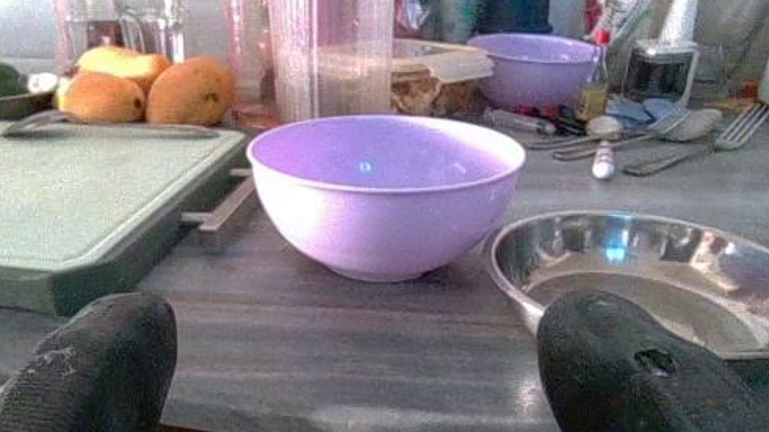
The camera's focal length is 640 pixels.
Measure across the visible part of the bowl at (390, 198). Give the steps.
Real size ≈ 11.7 cm
Edge pixels: (259, 198), (511, 198)
Size in the image = 511 − 259 = 252 px
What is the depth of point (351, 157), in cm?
38.3
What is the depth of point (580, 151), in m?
0.534
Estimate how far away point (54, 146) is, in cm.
50.4
